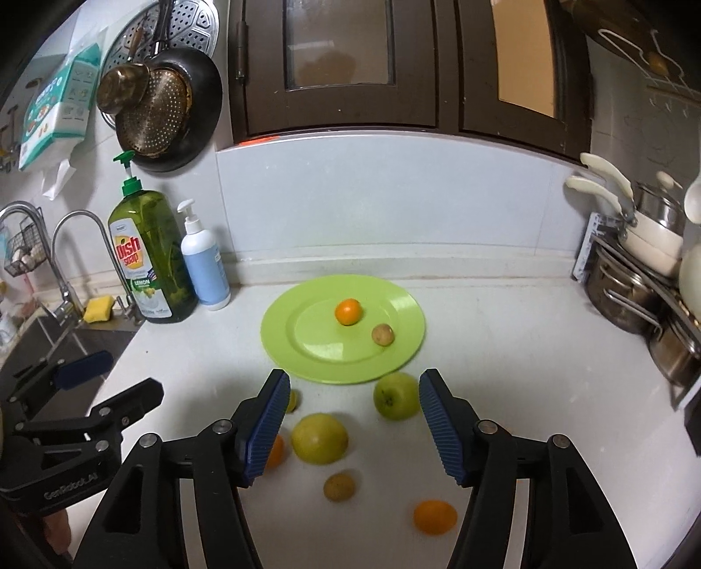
How far off is the big yellow fruit at (320, 438) from whoever took this picture? That's 8 in.
Depth-wise, which is further back, the green apple at (396, 396) or the small brown fruit at (383, 334)? The small brown fruit is further away.
Which is closer to the camera if you compare the blue pump bottle at (203, 263) and the green plate at (307, 363)? Pretty sure it's the green plate.
please estimate depth for the dish soap bottle at (148, 263) 12 in, roughly.
